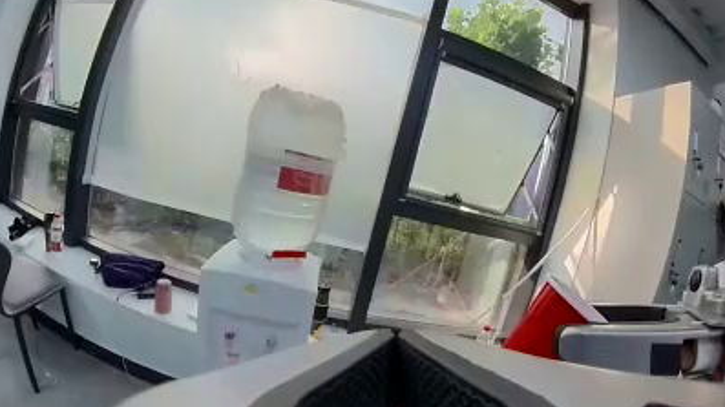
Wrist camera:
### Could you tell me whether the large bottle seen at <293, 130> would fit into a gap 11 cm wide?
no

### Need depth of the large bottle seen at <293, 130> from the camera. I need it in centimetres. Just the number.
63.9

